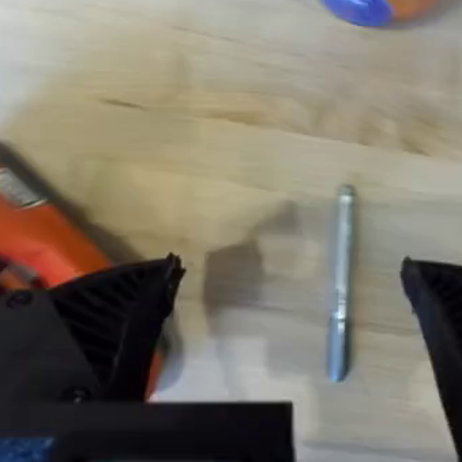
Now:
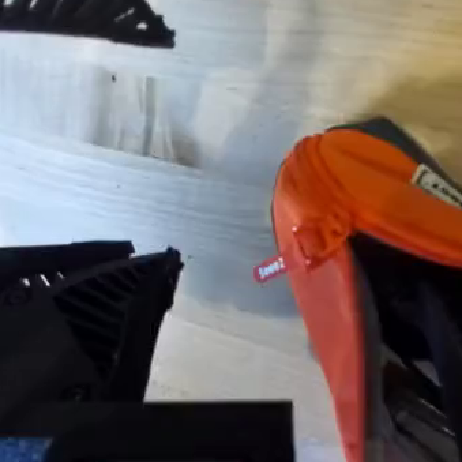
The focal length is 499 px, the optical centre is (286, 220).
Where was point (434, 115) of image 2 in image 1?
[37, 142]
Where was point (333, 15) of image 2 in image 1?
out of view
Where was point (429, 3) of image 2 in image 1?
[31, 73]
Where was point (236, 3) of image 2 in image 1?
out of view
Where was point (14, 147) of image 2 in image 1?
out of view
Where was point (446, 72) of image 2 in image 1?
[44, 115]
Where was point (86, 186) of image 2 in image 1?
out of view
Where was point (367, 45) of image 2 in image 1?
out of view
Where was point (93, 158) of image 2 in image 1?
out of view
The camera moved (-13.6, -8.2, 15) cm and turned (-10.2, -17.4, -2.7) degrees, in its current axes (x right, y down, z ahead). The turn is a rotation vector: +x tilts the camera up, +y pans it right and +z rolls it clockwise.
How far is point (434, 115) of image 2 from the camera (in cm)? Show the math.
Match in image 1: (37, 142)
Lens distortion: small
Corrected for the turn = (37, 142) rotated by (10.2, 17.4, 2.7) degrees = (205, 51)
Disparity in x = 205 - 434 = -229 px
Pixels from centre = 205 - 286 = -81 px
Depth = (focal length * move right - pixels from centre * move ahead) / disparity = (499 * (-13.6) - (-81) * 15) / (-229) = (-6786.4 - (-1215)) / (-229) = -5571.4 / (-229) = 24.3 cm
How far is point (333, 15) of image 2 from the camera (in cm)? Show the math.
Match in image 1: out of view, so can't triangulate
Estimated depth ≈ 25.2 cm
